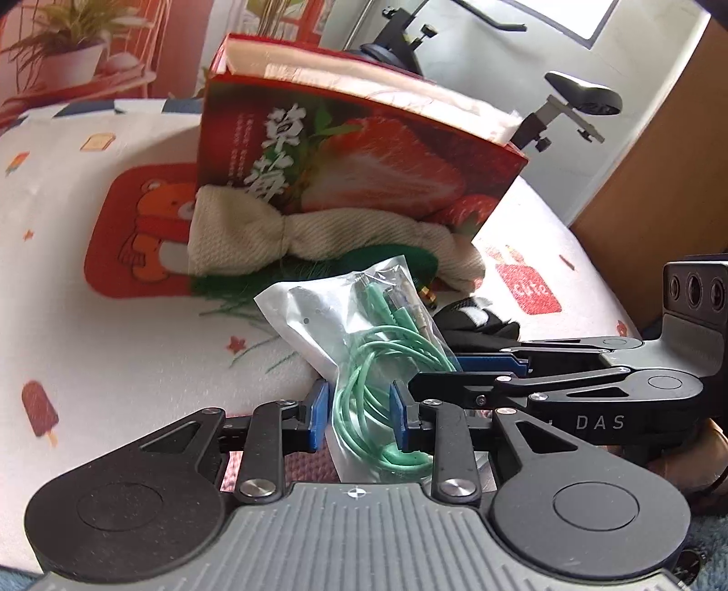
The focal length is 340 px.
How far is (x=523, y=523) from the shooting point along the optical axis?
1.80 inches

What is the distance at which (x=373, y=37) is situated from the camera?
115.0cm

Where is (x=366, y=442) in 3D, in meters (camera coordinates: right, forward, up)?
(0.004, 0.148, -0.063)

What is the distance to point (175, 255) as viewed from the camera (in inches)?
9.16

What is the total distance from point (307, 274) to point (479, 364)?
5.48 inches

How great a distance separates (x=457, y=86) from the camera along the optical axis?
1.107m

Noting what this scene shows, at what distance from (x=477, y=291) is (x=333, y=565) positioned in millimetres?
331

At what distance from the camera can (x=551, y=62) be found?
2.721 feet

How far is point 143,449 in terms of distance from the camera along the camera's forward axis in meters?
0.066

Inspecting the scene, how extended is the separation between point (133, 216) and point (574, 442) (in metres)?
0.322

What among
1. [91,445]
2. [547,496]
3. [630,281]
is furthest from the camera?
[630,281]

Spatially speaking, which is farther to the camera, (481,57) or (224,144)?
(481,57)

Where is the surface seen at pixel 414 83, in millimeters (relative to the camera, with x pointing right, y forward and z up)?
(44, 221, 174)

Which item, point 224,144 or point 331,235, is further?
point 331,235

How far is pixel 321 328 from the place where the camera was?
164mm

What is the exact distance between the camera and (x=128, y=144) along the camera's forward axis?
0.974ft

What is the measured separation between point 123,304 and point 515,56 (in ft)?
4.536

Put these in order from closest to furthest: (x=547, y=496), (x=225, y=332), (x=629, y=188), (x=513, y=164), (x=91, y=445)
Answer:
(x=547, y=496), (x=91, y=445), (x=225, y=332), (x=513, y=164), (x=629, y=188)

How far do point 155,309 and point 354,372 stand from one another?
0.474ft

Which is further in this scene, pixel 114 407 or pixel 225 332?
pixel 225 332

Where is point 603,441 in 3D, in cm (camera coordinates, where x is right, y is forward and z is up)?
(9.8, 10.2, -5.4)

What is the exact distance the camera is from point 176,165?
0.300 metres

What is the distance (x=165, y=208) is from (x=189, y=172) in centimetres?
6.6
